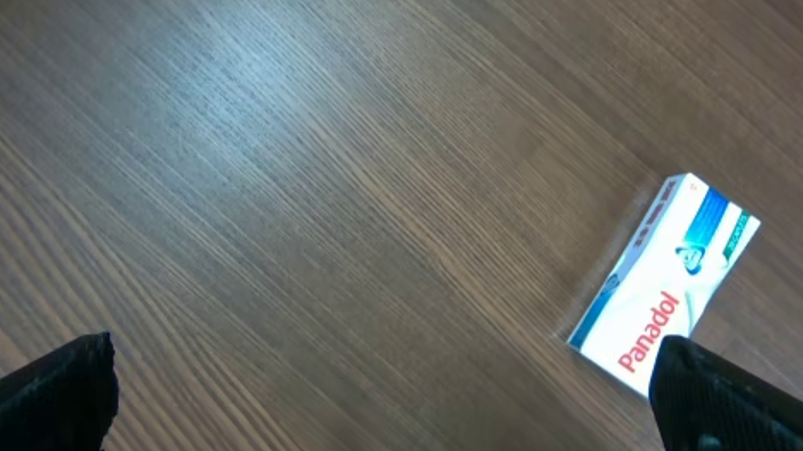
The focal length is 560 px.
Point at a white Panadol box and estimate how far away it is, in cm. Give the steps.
Position in the image: (692, 234)
Edges: (606, 369), (718, 194)
Size in pixels = √((718 - 606)² + (369 - 194)²) = 208 px
Actual size ≈ 11.8 cm
Depth = focal length · actual size / size in pixels = 560 · 11.8 / 208 = 31.8 cm
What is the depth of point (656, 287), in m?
0.30
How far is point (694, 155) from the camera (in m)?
0.35
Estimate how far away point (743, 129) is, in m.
0.35
